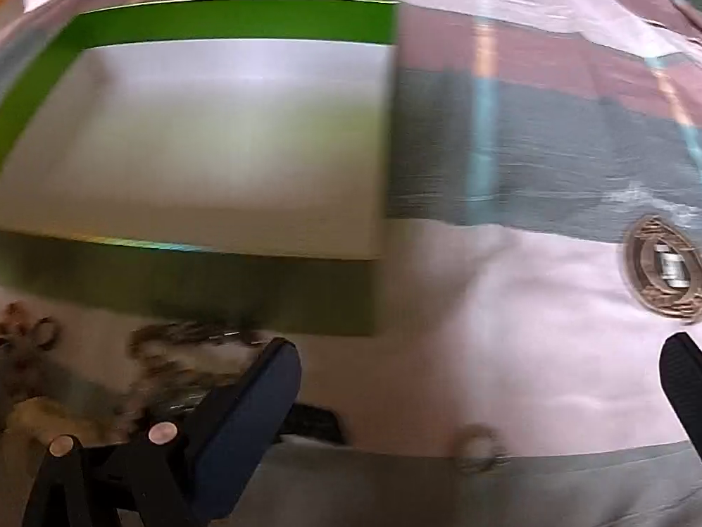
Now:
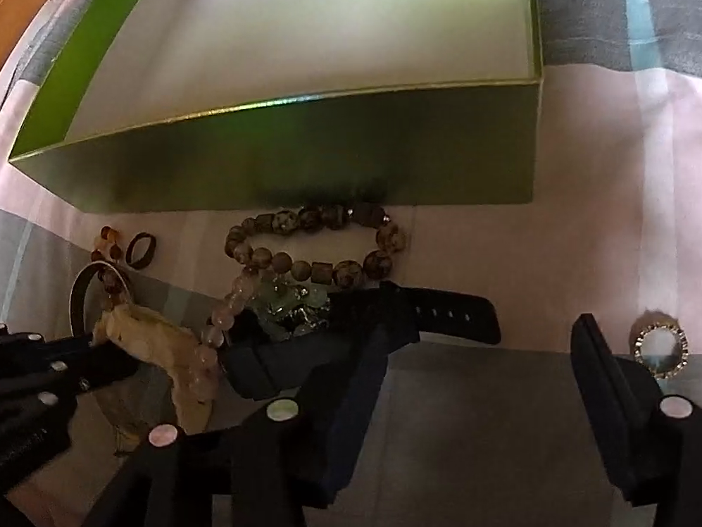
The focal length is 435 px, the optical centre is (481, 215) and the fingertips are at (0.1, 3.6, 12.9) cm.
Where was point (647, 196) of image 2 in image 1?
[472, 332]
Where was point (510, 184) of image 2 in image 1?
[358, 323]
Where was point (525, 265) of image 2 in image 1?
[369, 386]
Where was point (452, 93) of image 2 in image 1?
[309, 261]
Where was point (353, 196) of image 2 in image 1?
[233, 316]
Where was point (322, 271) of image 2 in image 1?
[206, 380]
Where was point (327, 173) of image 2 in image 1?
[211, 298]
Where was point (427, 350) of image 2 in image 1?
[290, 449]
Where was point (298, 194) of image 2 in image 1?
[186, 309]
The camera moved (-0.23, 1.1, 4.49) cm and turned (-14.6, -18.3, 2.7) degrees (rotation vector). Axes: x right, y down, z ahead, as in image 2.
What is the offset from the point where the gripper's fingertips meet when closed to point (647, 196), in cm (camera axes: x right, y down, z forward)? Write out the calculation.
In image 1: (472, 332)
Lens distortion: too large to triangulate
Estimated depth ~ 17.2 cm
Right of the camera ~ 6.9 cm
Down from the camera ~ -0.8 cm
Offset = (right, down, depth) - fingertips = (6.9, -0.8, 17.2) - (0.1, 3.6, 12.9) = (6.8, -4.4, 4.3) cm
If I closed now, would that point be between the fingertips? no
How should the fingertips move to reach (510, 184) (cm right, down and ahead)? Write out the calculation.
In image 1: (358, 323)
Lens distortion: too large to triangulate
Estimated depth ~ 15.9 cm
Right of the camera = (x - centre x) * depth / focal length = (510 - 481) * 15.9 / 435 = 1.1 cm
Down from the camera = (y - centre y) * depth / focal length = (184 - 215) * 15.9 / 435 = -1.1 cm
Offset = (right, down, depth) - fingertips = (1.1, -1.1, 15.9) - (0.1, 3.6, 12.9) = (1.0, -4.7, 3.0) cm
If I closed now, would that point be between the fingertips? no
